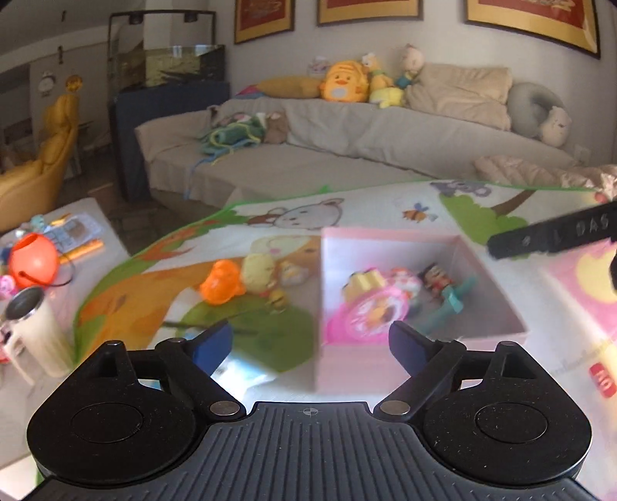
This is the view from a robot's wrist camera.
### Report x, y, z in mm for the orange toy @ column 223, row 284, relative to the camera, with axes x right, y up, z backward.
-102, -36, -332

